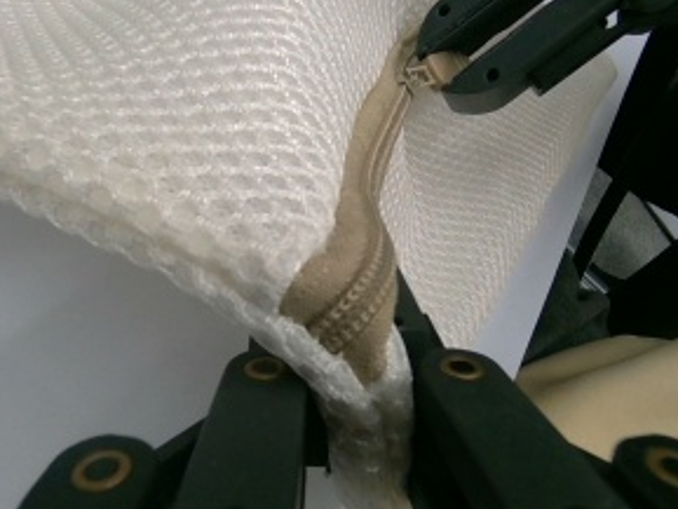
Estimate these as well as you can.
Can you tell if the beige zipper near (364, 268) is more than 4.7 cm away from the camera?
Yes
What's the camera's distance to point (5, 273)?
9.6 cm
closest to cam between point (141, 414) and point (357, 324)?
Point (357, 324)
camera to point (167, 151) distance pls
7.4 cm
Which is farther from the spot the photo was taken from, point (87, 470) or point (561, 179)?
Point (561, 179)
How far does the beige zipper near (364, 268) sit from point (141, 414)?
5.8 cm
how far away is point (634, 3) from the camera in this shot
11.9 cm
